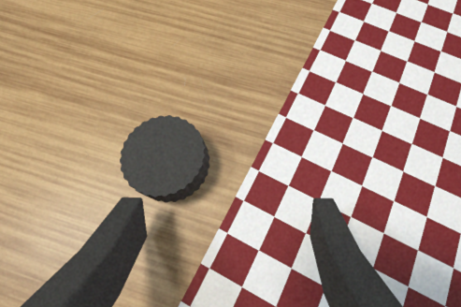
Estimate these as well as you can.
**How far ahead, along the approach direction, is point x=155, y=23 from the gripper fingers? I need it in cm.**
9.4 centimeters

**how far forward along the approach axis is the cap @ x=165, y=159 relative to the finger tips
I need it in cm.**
1.7 centimeters

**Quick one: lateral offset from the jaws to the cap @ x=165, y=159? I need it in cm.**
left 3.0 centimeters

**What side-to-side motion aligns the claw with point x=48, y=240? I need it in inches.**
left 3.4 inches

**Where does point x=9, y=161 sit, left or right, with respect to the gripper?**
left

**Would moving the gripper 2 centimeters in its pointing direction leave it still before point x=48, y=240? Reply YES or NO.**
NO

